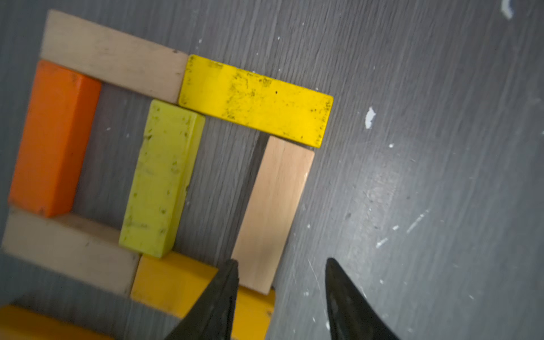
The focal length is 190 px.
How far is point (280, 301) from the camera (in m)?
0.132
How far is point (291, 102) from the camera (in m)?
0.111
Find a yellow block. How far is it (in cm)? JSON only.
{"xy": [225, 92], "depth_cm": 11.2}
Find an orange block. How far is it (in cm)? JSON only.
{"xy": [65, 91], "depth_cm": 11.6}
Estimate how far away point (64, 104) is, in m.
0.117
